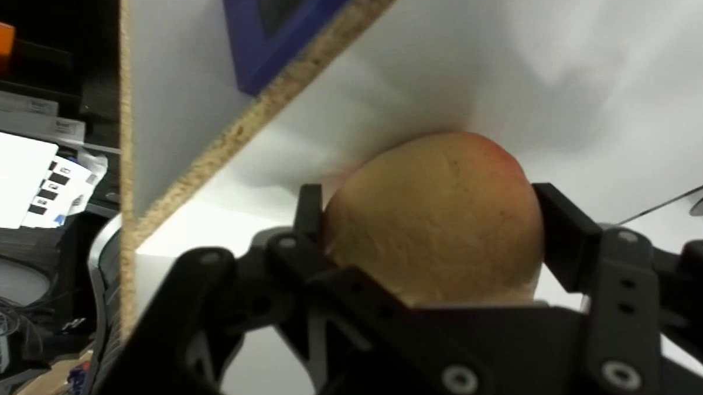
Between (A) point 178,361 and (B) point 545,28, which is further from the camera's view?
(B) point 545,28

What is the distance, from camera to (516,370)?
0.250ft

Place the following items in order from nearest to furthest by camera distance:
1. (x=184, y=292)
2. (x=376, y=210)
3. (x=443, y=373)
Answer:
(x=443, y=373), (x=184, y=292), (x=376, y=210)

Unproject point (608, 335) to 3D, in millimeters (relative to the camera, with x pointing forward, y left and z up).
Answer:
(75, -45, -24)

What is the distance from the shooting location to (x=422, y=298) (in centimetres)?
12.5

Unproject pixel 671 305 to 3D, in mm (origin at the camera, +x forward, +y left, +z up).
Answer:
(111, -83, -28)

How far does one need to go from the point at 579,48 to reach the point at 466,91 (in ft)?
0.12

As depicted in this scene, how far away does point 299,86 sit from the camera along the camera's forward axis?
0.393 feet

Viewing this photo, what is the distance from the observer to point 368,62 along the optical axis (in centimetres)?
11.7

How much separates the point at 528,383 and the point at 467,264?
52mm

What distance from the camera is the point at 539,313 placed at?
0.297 feet

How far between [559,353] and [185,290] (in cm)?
7.8

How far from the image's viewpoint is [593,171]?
0.20 m

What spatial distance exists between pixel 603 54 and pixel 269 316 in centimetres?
12.6

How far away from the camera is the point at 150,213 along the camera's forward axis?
0.17m

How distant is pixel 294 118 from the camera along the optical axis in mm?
129

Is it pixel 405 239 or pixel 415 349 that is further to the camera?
pixel 405 239

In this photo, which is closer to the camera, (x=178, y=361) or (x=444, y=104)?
(x=178, y=361)

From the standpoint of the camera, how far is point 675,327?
0.11m

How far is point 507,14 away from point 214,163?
0.10 meters

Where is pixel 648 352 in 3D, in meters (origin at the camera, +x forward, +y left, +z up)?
(0.071, -0.049, -0.026)

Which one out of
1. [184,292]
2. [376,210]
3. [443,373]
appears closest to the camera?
[443,373]

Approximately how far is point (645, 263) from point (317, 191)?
97 millimetres
